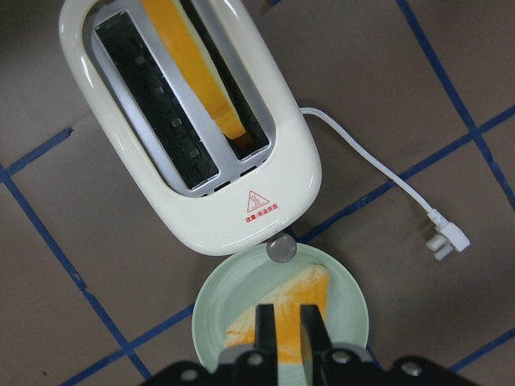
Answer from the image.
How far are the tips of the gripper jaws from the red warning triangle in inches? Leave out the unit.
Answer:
4.8
